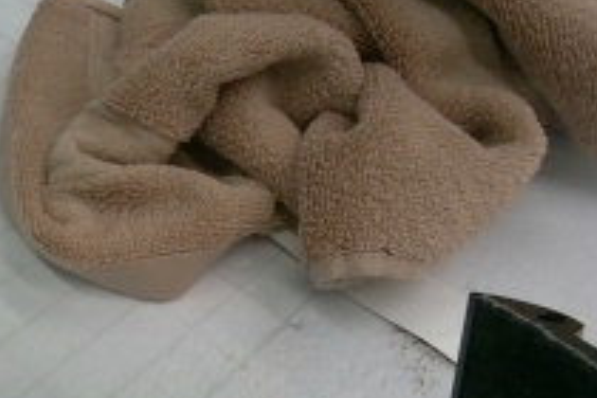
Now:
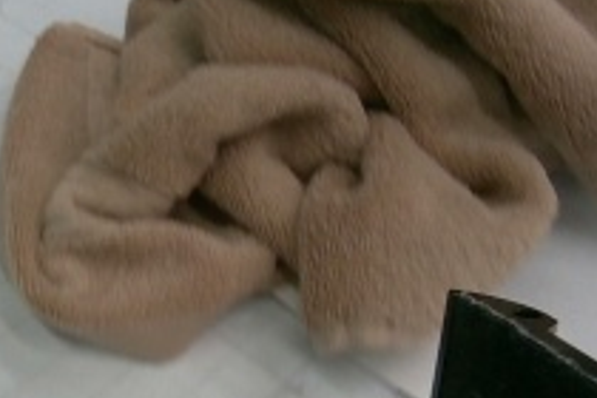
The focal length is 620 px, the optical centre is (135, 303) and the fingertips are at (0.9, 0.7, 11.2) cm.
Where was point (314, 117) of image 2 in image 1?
[311, 62]
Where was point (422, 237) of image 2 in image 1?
[417, 171]
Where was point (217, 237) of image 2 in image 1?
[218, 180]
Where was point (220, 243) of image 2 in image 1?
[221, 184]
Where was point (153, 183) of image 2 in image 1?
[155, 127]
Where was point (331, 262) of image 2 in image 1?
[329, 195]
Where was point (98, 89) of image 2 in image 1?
[98, 52]
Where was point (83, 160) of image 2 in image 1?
[86, 109]
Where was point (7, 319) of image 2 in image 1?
[12, 263]
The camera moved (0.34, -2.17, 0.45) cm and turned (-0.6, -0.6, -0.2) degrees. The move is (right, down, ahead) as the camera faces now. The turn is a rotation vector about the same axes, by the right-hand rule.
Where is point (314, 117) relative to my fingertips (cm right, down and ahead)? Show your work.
Match in image 1: (311, 62)
Lens distortion: small
With the camera's turn undone = (311, 62) rotated by (0.6, 0.6, 0.2) degrees = (320, 54)
Parallax in y = 54 − 117 = -63 px
Pixels from centre = 54 − 303 = -249 px
Depth = (focal length × move down − pixels from centre × move ahead) ÷ parallax = (620 × (-2.17) − (-249) × 0.45) ÷ (-63) = (-1345.4 − (-112.05)) ÷ (-63) = -1233.35 ÷ (-63) = 19.6 cm
Right of the camera = (x − centre x) × depth ÷ focal length = (314 − 135) × 19.6 ÷ 620 = 5.7 cm
Down from the camera = (y − centre y) × depth ÷ focal length = (117 − 303) × 19.6 ÷ 620 = -5.9 cm
From the fingertips = (right, down, depth) − fingertips = (5.7, -5.9, 19.6) − (0.9, 0.7, 11.2) = (4.8, -6.6, 8.4) cm
Would closing now pinch that exact spot? no
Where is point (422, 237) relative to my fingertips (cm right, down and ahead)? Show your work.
Match in image 1: (417, 171)
Lens distortion: small
With the camera's turn undone = (417, 171) rotated by (0.6, 0.6, 0.2) degrees = (426, 165)
Parallax in y = 165 − 237 = -72 px
Pixels from centre = 165 − 303 = -138 px
Depth = (focal length × move down − pixels from centre × move ahead) ÷ parallax = (620 × (-2.17) − (-138) × 0.45) ÷ (-72) = (-1345.4 − (-62.1)) ÷ (-72) = -1283.3 ÷ (-72) = 17.8 cm
Right of the camera = (x − centre x) × depth ÷ focal length = (422 − 135) × 17.8 ÷ 620 = 8.2 cm
Down from the camera = (y − centre y) × depth ÷ focal length = (237 − 303) × 17.8 ÷ 620 = -1.9 cm
From the fingertips = (right, down, depth) − fingertips = (8.2, -1.9, 17.8) − (0.9, 0.7, 11.2) = (7.3, -2.6, 6.6) cm
Would closing now pinch that exact spot? no
